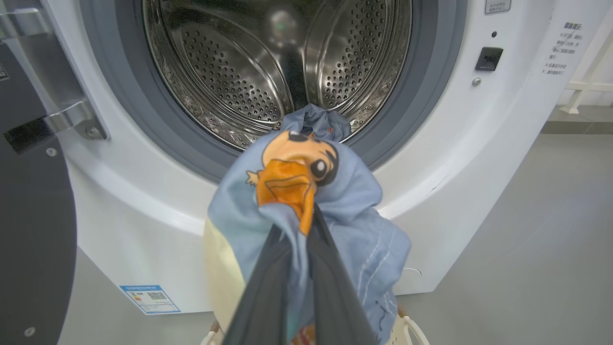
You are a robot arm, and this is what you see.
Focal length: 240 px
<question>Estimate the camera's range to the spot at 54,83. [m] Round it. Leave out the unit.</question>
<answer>0.19</answer>
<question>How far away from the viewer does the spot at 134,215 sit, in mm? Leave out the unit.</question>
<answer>282</answer>
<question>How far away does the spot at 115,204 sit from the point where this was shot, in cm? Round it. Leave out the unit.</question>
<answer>27</answer>
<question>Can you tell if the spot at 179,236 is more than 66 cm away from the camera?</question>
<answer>no</answer>
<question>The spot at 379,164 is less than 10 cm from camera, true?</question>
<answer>no</answer>
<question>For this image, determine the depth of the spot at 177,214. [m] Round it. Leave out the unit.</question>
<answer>0.30</answer>
